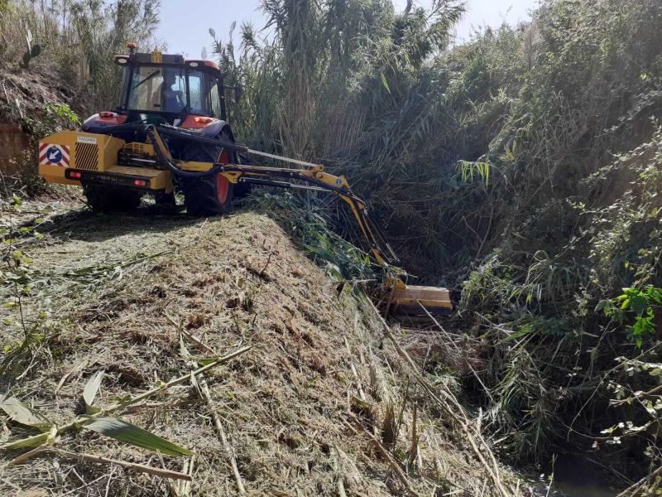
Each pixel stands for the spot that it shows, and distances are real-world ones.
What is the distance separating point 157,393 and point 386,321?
3.25 m

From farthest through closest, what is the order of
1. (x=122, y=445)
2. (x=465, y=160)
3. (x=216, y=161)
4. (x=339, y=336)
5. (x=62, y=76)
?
(x=62, y=76)
(x=465, y=160)
(x=216, y=161)
(x=339, y=336)
(x=122, y=445)

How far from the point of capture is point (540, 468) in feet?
13.3

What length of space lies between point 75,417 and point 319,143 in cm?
635

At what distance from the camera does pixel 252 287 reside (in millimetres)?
3484

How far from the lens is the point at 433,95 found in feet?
26.1

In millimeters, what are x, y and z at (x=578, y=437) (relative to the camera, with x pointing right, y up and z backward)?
(1908, -1456, -4246)

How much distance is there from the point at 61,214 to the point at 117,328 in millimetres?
4072

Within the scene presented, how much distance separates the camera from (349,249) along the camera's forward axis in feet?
18.8

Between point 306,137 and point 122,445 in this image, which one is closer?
point 122,445

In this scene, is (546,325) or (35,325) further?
(546,325)

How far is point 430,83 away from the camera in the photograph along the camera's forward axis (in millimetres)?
8070

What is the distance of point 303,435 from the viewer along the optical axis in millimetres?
2555

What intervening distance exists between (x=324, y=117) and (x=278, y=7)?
5.77 ft

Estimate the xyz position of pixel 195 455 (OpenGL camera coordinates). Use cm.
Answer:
(-51, -78, -209)

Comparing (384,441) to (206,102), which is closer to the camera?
(384,441)

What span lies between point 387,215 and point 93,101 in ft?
19.4

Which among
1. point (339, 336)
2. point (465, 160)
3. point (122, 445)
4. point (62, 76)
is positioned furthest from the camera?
point (62, 76)

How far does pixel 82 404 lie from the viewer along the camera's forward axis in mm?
2246

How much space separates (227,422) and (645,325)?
266cm

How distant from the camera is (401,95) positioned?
8.09m

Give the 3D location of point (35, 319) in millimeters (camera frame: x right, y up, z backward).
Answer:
(-1505, -361, -2814)

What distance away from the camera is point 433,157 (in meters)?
7.57
